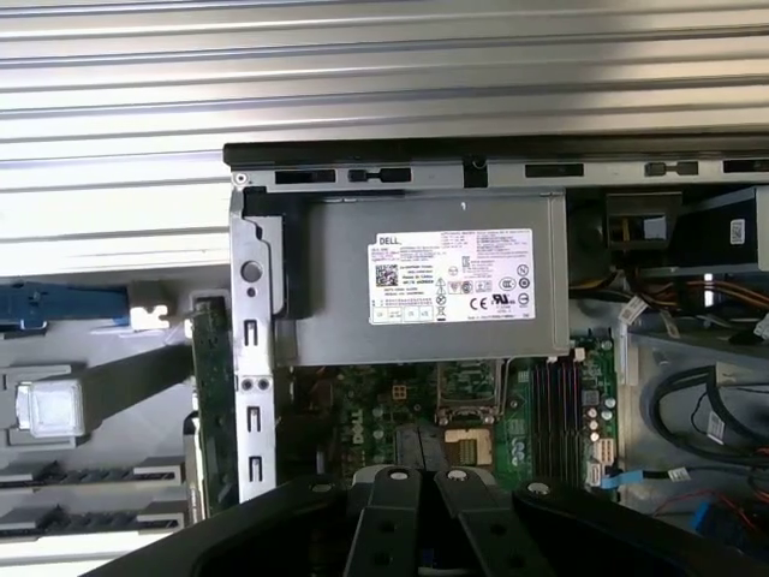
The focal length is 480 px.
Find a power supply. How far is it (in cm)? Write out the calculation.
Location: (427, 283)
Edge pixels: (307, 280), (565, 270)
Apparent size = √((565 - 307)² + (280 - 270)²) = 258 px
Real size ≈ 12.2 cm
Distance from the camera = focal length · real size / apparent size = 480 · 12.2 / 258 = 22.7 cm
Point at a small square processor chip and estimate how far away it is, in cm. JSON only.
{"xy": [54, 410], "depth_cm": 23.3}
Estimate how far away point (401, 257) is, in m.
0.223
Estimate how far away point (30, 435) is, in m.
0.362
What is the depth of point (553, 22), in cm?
37.5
